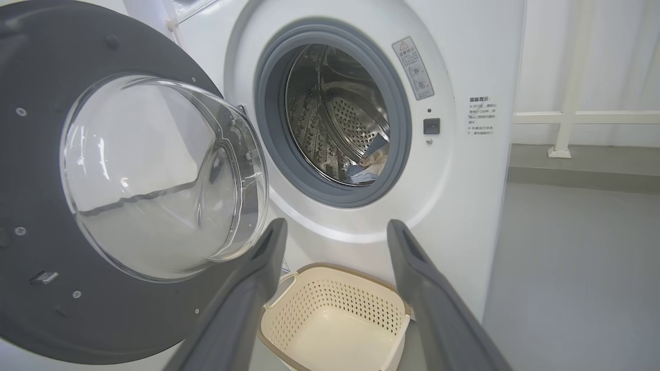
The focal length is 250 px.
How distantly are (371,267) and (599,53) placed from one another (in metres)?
1.127

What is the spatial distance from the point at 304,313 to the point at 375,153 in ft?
1.467

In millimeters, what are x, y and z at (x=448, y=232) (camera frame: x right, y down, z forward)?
(195, 44, 411)

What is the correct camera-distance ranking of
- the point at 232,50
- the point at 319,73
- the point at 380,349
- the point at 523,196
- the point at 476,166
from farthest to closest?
the point at 523,196 > the point at 319,73 > the point at 380,349 > the point at 232,50 > the point at 476,166

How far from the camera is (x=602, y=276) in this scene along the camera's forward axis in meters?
0.596

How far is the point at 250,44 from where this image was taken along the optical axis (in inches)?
18.06

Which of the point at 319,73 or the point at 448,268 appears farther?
the point at 319,73

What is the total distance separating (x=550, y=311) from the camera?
55.3cm

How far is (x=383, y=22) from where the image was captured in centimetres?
32.7

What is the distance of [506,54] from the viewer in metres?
0.263

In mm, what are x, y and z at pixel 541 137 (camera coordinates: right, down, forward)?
(915, -292, 1058)

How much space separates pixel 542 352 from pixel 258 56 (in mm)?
801

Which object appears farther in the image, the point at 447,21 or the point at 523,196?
the point at 523,196

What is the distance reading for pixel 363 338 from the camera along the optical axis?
59.9 cm

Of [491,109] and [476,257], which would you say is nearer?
[491,109]

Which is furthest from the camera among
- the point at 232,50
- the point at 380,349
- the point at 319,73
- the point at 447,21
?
the point at 319,73

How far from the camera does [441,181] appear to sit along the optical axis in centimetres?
38.8

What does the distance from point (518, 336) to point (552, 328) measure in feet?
0.251

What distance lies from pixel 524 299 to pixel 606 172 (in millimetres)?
662

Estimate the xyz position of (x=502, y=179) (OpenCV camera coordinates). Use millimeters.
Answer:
(230, -35, 329)

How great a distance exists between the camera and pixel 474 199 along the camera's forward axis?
0.360m

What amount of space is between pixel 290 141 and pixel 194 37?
0.282 metres

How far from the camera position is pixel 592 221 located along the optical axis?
760 mm
